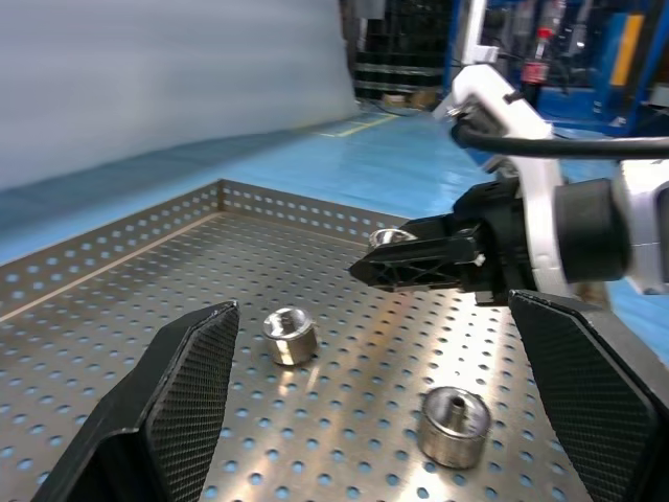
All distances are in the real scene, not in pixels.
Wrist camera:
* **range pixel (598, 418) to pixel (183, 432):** 72 mm
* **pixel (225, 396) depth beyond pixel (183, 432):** 22 mm
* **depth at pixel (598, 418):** 71 mm
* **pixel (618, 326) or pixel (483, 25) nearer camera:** pixel (618, 326)
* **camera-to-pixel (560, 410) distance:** 83 mm
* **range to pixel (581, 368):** 75 mm
